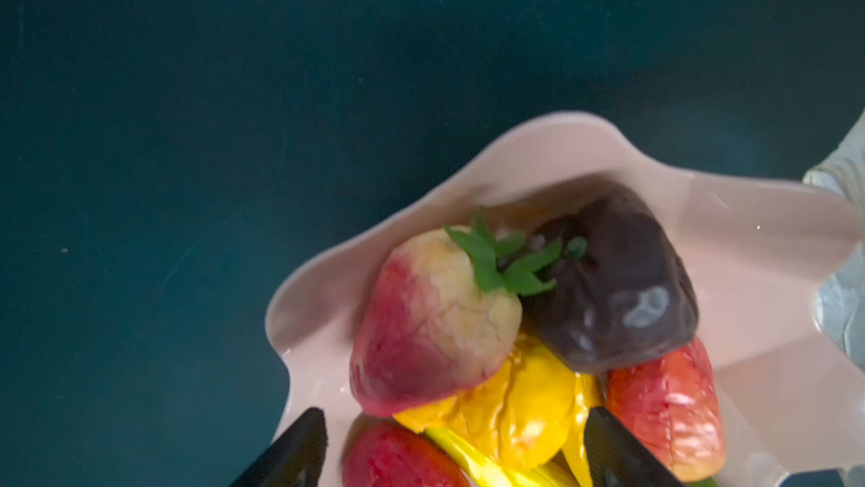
[request] I'm trying to aim at the pink scalloped plate at pixel x=761, y=237 — tell me the sideways and up/down shift. Roughly is fine. Tell me briefly.
[reply] About 5 inches to the right and 1 inch up.
[request] Along the gripper's pointing direction, would the pink scalloped plate at pixel x=761, y=237 lie beyond a 3.3 inches advance?
[reply] No.
